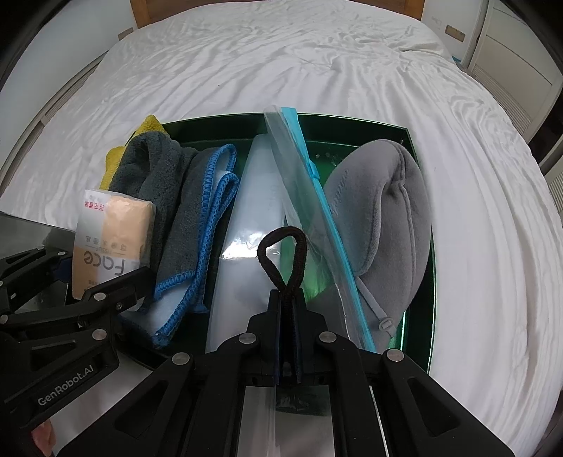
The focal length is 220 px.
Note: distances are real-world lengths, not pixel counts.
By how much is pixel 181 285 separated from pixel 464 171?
0.284m

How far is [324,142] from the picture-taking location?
0.192m

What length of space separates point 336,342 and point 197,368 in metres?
0.049

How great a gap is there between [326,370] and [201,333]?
98 millimetres

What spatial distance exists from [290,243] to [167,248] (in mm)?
75

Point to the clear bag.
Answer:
(246, 229)

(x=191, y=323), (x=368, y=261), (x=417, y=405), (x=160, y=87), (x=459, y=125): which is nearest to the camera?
(x=417, y=405)

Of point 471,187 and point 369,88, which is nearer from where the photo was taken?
point 471,187

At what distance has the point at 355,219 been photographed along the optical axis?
10.8 cm

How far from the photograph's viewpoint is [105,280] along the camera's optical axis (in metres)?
0.085

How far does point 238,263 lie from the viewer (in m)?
0.122

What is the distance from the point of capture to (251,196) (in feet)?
0.468

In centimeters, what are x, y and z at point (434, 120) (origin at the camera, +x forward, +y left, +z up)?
(21.9, -20.0, 16.1)

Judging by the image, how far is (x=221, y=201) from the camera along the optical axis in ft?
0.467

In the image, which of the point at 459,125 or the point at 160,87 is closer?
the point at 459,125

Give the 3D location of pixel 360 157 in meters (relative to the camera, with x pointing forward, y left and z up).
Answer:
(0.118, -0.042, 0.047)

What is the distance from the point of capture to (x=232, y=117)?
0.178 m

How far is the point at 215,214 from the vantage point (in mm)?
134
